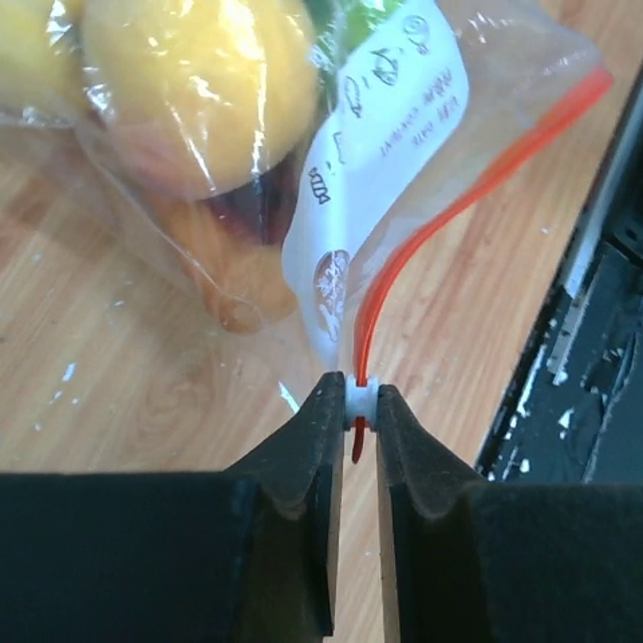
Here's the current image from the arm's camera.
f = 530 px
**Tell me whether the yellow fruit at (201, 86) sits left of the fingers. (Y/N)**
Y

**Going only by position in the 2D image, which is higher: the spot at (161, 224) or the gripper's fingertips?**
the spot at (161, 224)

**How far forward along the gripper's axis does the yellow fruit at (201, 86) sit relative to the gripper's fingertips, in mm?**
90 millimeters

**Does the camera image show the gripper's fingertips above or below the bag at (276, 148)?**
below

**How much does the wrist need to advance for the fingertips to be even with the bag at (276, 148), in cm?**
8.9 centimeters

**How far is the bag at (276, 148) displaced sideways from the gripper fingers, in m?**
0.033 meters left

